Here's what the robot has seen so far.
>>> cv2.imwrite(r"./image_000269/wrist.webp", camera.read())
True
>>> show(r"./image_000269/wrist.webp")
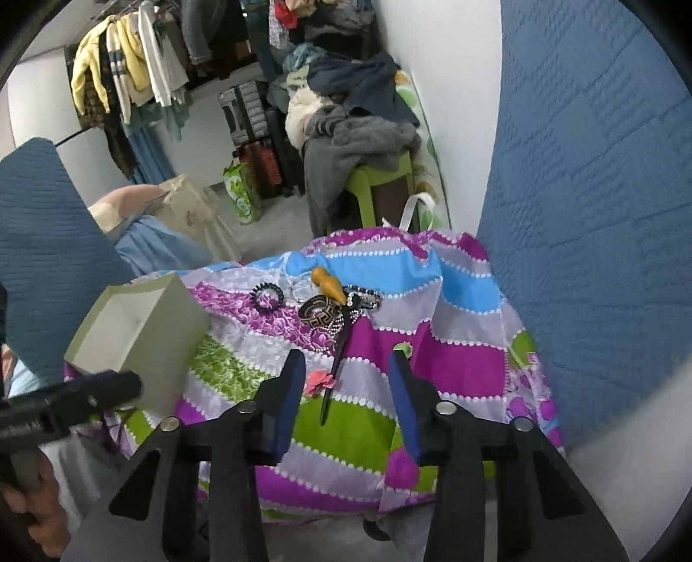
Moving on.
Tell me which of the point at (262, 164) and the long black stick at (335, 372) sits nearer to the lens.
long black stick at (335, 372)
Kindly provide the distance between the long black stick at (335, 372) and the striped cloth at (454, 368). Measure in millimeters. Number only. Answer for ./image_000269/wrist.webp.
132
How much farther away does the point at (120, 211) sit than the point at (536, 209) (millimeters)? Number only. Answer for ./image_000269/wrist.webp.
239
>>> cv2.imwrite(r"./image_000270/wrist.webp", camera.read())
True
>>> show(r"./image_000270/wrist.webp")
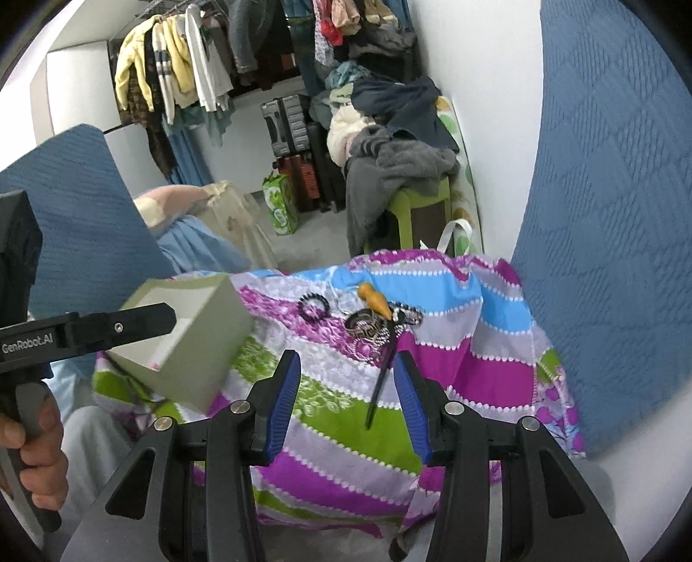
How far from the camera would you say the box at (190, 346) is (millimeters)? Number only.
282
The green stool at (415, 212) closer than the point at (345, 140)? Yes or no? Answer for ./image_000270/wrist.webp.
yes
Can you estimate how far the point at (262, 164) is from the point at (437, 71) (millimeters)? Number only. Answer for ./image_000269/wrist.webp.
1307
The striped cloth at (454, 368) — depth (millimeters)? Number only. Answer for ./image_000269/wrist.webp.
261
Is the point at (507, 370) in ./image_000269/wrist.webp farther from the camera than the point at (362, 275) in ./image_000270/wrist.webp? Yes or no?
no
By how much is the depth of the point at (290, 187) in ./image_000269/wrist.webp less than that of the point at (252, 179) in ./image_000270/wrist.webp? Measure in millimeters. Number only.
651
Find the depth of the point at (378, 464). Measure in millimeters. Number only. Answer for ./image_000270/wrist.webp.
225
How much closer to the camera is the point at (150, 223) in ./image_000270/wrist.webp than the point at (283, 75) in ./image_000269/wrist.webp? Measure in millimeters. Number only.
754
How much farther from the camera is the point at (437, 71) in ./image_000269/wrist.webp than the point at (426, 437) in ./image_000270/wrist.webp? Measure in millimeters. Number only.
433
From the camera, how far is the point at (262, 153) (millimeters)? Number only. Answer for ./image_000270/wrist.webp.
2106
